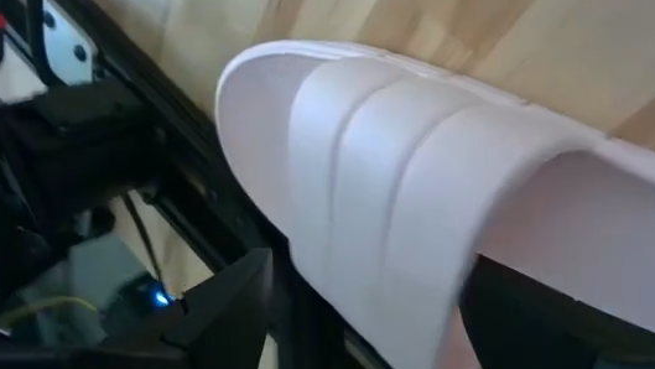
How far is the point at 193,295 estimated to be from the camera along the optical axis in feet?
0.248

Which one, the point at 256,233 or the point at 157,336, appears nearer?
the point at 157,336

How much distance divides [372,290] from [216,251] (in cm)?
13.7

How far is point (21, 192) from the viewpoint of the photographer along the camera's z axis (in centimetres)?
18.1

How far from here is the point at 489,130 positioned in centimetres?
9.9

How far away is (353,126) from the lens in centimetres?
11.2

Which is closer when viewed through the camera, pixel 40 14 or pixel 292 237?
pixel 292 237

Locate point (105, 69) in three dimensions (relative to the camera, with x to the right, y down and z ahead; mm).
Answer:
(-123, -64, 224)

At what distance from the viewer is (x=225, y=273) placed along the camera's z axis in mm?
88

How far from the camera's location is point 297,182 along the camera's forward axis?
0.446 feet

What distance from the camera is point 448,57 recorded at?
141 millimetres

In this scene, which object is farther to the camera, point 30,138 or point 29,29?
point 29,29

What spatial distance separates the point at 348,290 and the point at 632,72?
0.108 meters

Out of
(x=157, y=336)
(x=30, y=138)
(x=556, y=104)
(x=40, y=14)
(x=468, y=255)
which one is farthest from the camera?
(x=40, y=14)

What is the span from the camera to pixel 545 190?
0.134m

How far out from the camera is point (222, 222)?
22.5 cm

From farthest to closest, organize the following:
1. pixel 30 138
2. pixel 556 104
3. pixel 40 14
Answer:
pixel 40 14
pixel 30 138
pixel 556 104

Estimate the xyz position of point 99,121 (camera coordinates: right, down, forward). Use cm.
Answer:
(-11.0, -3.0, 19.4)

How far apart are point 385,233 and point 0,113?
0.561ft

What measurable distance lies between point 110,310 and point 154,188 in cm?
156.2

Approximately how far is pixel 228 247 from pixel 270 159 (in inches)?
3.21

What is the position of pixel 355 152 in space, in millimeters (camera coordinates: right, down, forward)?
(8, -9, 111)

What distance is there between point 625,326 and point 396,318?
0.066 metres
